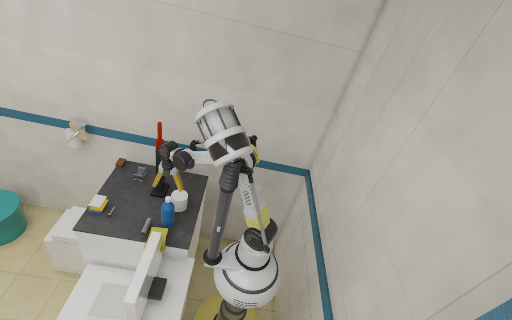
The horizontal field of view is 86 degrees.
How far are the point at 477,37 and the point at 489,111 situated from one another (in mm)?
237

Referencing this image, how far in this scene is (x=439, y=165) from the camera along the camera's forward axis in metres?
0.81

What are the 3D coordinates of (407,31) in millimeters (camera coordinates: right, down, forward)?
(616, -523, 1120)

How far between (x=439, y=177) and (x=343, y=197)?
622 mm

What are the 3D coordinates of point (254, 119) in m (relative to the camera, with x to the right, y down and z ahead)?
(-0.010, -0.267, 1.816)

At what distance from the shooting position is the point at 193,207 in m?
1.77

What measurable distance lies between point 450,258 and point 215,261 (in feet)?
2.98

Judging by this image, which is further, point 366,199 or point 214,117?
point 366,199

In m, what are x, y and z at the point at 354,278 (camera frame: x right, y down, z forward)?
(0.408, 0.491, 1.142)

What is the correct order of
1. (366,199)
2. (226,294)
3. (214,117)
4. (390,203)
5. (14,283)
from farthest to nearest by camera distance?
(14,283), (226,294), (366,199), (390,203), (214,117)

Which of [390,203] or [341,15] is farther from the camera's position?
[341,15]

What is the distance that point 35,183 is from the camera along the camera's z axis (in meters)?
2.30

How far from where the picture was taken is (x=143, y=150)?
2023 mm

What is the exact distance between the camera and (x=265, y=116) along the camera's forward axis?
179.8 cm

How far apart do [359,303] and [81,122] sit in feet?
6.44

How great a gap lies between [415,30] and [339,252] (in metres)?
1.00

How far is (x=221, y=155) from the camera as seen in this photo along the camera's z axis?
33.56 inches

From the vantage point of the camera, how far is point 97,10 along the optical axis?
4.769 ft

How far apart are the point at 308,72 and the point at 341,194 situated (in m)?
0.72

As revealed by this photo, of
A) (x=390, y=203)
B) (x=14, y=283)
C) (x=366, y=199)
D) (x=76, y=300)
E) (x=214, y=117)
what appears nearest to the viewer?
(x=214, y=117)

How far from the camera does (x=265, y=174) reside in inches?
83.11

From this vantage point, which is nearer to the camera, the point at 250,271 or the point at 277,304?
the point at 250,271

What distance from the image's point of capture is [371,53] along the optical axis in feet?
4.63
